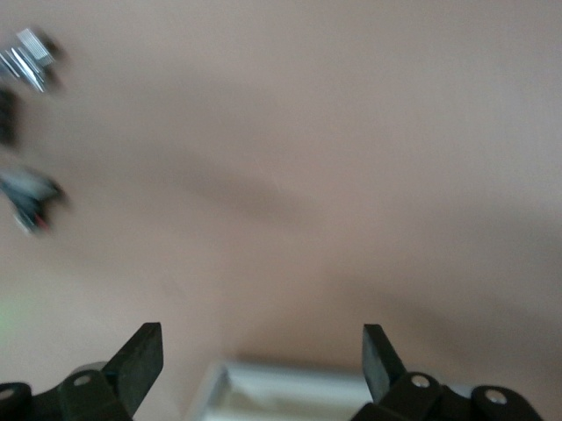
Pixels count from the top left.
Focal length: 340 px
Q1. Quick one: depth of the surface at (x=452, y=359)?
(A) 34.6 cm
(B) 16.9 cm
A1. A

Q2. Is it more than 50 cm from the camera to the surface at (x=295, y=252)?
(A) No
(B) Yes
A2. A

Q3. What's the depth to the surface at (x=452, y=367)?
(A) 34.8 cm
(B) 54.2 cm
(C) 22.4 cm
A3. A

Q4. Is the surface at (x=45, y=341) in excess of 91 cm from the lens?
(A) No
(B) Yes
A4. A

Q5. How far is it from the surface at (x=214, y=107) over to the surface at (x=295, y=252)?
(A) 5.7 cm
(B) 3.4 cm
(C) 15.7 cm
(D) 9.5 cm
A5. C

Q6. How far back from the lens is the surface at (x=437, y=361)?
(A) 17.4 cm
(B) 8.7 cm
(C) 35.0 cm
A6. C

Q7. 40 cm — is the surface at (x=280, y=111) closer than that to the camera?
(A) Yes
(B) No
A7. A

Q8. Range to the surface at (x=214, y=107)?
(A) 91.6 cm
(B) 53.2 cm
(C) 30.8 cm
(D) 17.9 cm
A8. C

